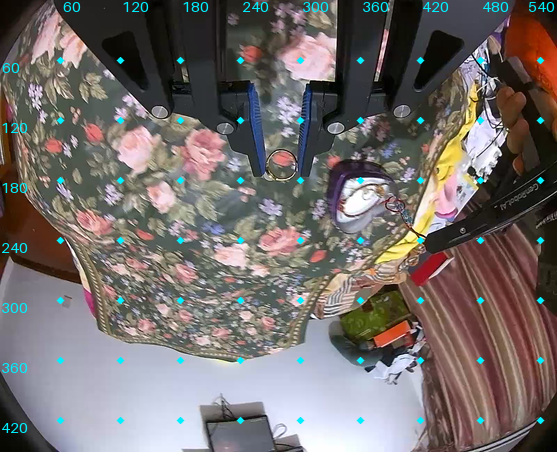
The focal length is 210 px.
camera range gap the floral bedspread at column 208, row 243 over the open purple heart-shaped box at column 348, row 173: 1.4 in
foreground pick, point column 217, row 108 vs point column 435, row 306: Point column 217, row 108
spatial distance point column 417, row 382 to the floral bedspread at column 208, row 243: 92.3 in
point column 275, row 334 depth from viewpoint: 24.6 in
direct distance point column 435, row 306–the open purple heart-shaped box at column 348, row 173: 70.3 in
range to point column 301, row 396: 44.2 in
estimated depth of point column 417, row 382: 53.4 in
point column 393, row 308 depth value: 57.1 in
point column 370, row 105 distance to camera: 2.6 in
